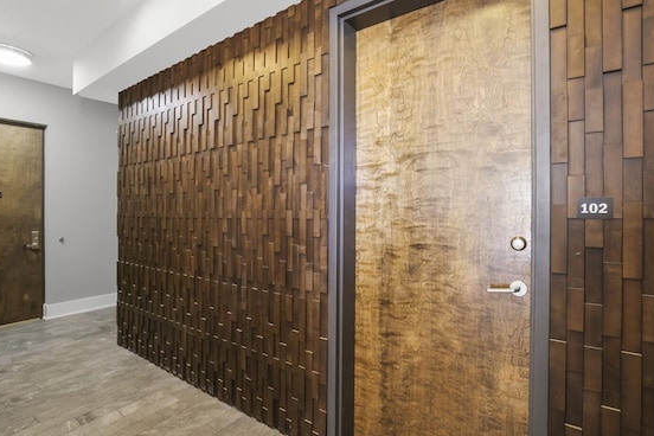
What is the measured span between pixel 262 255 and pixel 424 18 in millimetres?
1654

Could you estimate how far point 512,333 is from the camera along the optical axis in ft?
4.86

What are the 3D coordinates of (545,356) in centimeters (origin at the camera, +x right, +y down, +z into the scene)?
(81, 51, 122)

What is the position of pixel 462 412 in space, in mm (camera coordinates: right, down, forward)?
(662, 951, 1601)

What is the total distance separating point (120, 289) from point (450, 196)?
11.3ft

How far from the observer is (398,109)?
1.76 meters

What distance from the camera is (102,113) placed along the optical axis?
15.2ft

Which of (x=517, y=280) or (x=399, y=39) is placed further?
(x=399, y=39)

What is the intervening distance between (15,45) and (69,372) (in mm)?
3176

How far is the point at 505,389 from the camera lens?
150 cm

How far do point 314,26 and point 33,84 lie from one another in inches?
166

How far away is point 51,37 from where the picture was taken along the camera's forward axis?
3053 mm

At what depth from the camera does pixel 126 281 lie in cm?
337

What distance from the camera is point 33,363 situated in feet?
9.75

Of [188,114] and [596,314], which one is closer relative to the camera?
[596,314]

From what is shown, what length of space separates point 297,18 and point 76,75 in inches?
112

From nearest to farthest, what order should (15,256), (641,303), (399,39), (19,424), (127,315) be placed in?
(641,303), (399,39), (19,424), (127,315), (15,256)

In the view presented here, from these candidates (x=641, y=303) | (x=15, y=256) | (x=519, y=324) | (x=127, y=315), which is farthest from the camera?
(x=15, y=256)

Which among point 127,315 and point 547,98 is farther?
point 127,315

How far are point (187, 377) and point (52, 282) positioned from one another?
2.94 meters

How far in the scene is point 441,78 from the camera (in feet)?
5.37

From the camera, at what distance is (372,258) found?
1873mm

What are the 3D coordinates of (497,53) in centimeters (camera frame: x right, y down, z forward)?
(78, -76, 149)
